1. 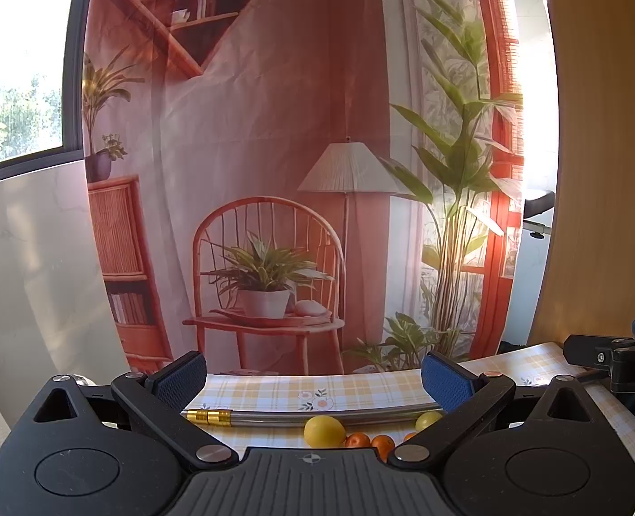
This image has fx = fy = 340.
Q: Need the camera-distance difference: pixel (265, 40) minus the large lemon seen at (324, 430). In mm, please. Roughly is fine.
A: Around 248 mm, I think.
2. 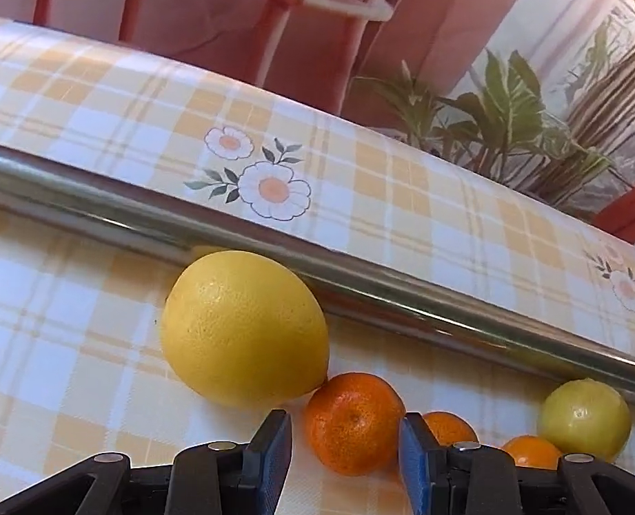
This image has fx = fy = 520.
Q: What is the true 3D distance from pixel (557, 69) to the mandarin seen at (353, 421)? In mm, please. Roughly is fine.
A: It's about 528 mm.
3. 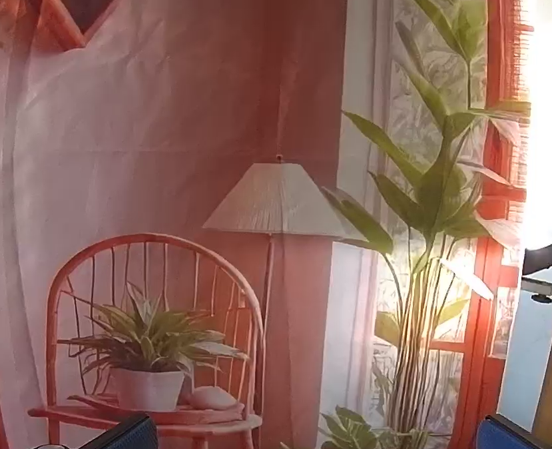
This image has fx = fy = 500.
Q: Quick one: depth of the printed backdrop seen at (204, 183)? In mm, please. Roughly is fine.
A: It's about 838 mm away.
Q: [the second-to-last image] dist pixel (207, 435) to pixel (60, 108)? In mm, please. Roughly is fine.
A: About 192 mm, straight-line.
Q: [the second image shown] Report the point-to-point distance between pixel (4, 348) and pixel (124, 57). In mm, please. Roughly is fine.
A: About 207 mm apart.
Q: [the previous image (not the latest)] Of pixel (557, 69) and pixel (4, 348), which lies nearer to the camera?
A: That would be pixel (4, 348).
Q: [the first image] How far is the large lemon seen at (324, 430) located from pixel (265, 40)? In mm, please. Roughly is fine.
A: Roughly 830 mm in a straight line.
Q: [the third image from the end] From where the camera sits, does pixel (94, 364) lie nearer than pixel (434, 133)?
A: No.
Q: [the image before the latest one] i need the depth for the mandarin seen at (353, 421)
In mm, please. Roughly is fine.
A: Approximately 177 mm.
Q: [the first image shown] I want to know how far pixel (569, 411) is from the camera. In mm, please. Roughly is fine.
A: It's roughly 71 mm from the lens.
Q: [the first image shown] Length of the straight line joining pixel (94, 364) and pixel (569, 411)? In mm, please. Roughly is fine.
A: Straight line: 1452 mm.
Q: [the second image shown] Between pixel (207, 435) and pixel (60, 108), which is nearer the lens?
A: It's pixel (207, 435).
